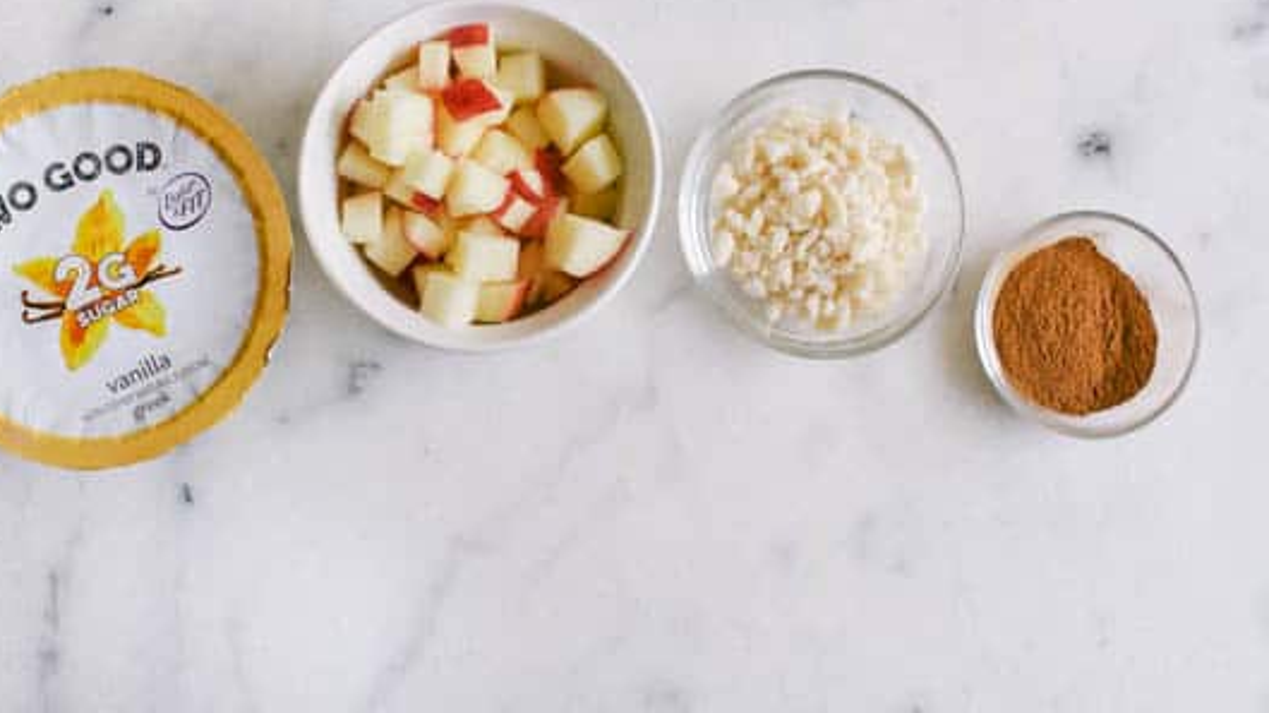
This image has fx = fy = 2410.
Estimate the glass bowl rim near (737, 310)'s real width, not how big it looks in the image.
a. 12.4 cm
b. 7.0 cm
b. 7.0 cm
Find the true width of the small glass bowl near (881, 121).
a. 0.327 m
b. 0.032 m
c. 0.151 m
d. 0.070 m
d. 0.070 m
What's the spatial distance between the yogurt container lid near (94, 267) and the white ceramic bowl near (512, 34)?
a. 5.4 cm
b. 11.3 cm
b. 11.3 cm
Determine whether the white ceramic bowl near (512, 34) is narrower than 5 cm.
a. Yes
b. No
b. No
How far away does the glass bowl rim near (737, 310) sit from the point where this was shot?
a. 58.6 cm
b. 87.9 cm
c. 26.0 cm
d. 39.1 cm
a. 58.6 cm
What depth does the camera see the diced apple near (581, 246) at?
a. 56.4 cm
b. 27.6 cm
a. 56.4 cm
